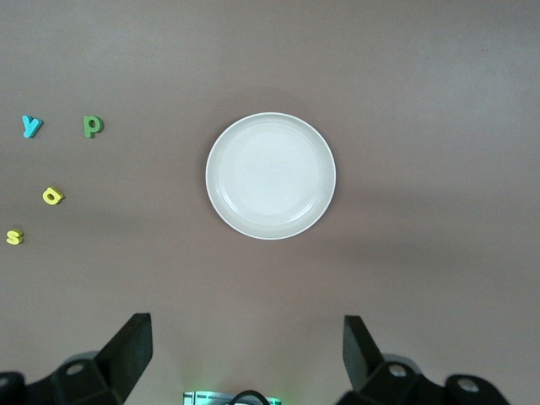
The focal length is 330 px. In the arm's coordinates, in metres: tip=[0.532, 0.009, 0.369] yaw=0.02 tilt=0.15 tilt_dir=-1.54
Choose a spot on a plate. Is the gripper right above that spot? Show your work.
Plate: at (271, 166)
Going straight down, the gripper lands at: (262, 180)
Error right in the picture ≈ 0.014 m
Error up in the picture ≈ 0.022 m
Picture right, in the arm's axes = (cos(yaw), sin(yaw)) = (cos(0.02), sin(0.02)) = (1.000, 0.020)
Picture up, in the arm's axes = (-sin(yaw), cos(yaw)) = (-0.020, 1.000)
Move = error right × picture right + error up × picture up = 0.014 × (1.000, 0.020) + 0.022 × (-0.020, 1.000) = (0.014, 0.022) m
Target = tip + move = (0.532, 0.009) + (0.014, 0.022) = (0.546, 0.031) m
Length of the move = √(0.014² + 0.022²) = 0.026 m
Lined up (within 0.02 m)? 0.026 ≥ 0.02, so no
